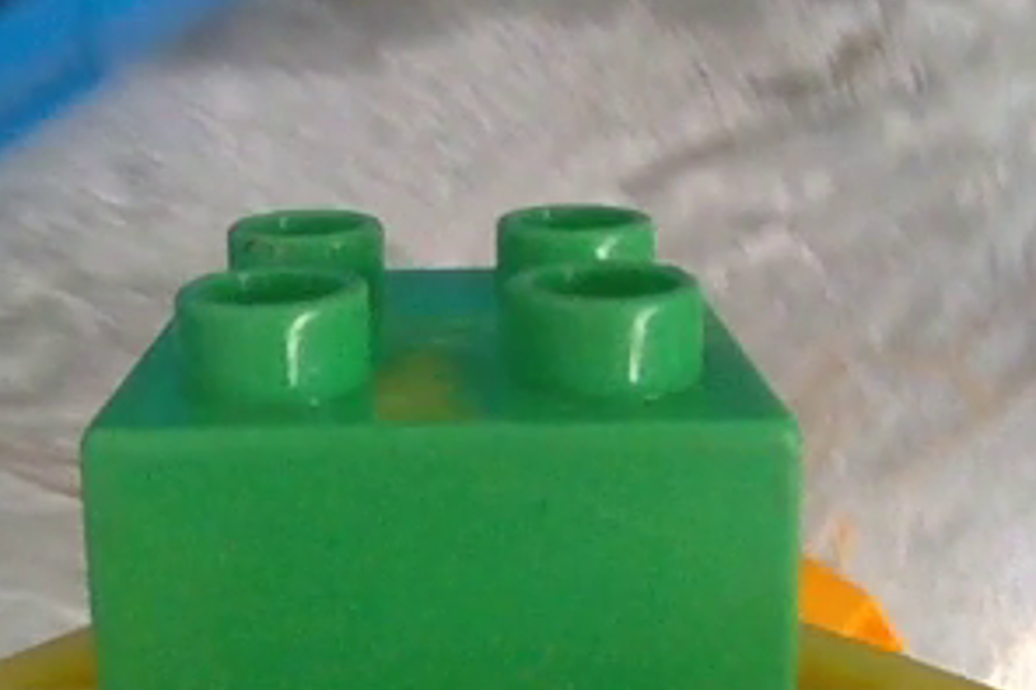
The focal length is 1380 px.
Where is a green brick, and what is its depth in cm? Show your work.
Pixel: (442, 534)
Edge pixels: (96, 612), (792, 612)
Size in pixels = 792 - 96 = 696 px
True size: about 3.0 cm
Distance from the camera = focal length * true size / size in pixels = 1380 * 3.0 / 696 = 5.9 cm
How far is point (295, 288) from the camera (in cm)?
6.3
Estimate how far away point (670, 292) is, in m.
0.061
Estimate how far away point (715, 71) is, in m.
0.338
